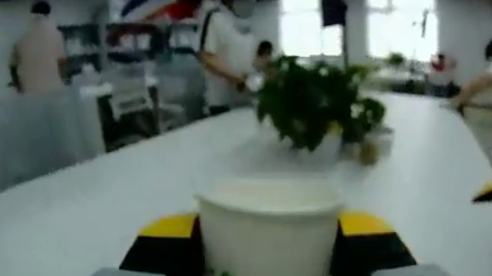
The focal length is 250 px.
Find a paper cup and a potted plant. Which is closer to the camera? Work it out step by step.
Paper cup: pixel (269, 229), depth: about 7.9 cm
Potted plant: pixel (313, 101), depth: about 59.4 cm
Comparison: 7.9 < 59.4
Closer to the camera: paper cup
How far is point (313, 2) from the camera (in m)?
5.359
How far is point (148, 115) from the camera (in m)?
2.711
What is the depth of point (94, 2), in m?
3.976
